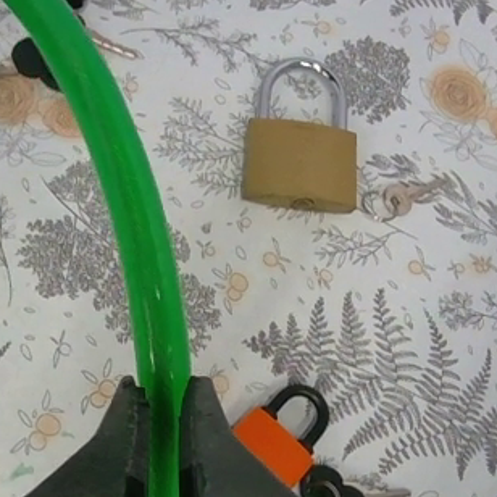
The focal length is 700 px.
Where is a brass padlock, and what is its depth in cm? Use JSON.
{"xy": [297, 154], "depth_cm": 41.0}
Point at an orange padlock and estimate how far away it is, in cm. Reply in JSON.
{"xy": [284, 452], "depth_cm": 35.8}
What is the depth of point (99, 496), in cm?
8.4
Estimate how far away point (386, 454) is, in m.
0.383
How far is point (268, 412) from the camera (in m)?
0.372
